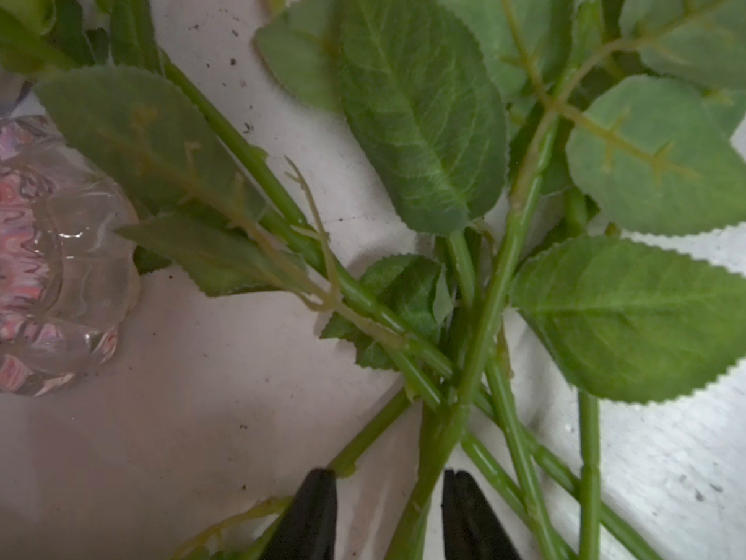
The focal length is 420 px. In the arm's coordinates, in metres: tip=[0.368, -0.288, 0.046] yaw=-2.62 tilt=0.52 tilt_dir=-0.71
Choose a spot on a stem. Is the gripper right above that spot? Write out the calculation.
Stem: at (591, 429)
Going straight down, the gripper lands at: (405, 437)
Error right in the image ≈ 0.051 m
Error up in the image ≈ 0.008 m
Image right, in the arm's axes = (cos(yaw), sin(yaw)) = (cos(-2.62), sin(-2.62)) = (-0.867, -0.498)
Image up, in the arm's axes = (-sin(yaw), cos(yaw)) = (0.498, -0.867)
Move = error right × image right + error up × image up = 0.051 × (-0.867, -0.498) + 0.008 × (0.498, -0.867) = (-0.040, -0.032) m
Target = tip + move = (0.368, -0.288) + (-0.040, -0.032) = (0.328, -0.320) m
Length of the move = √((-0.040)² + (-0.032)²) = 0.051 m
Lined up (within 0.02 m)? 0.051 ≥ 0.02, so no
